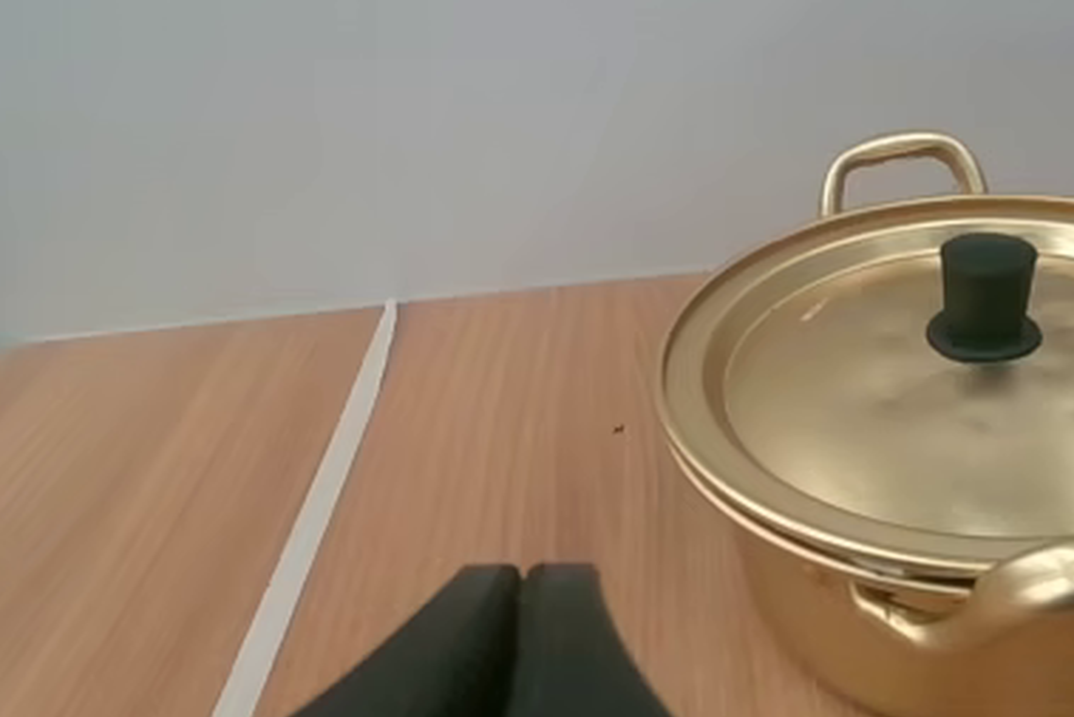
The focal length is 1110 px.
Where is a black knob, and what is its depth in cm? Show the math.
Pixel: (984, 327)
Edges: (984, 233), (984, 361)
Span in the image = 361 - 233 = 128 px
Physical span ≈ 3.1 cm
Distance from the camera = focal length * physical span / span in the image = 1110 * 3.1 / 128 = 26.9 cm
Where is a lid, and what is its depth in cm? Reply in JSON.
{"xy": [871, 392], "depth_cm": 27.0}
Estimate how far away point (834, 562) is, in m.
0.229
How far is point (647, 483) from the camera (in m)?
0.375
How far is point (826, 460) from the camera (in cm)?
25.5
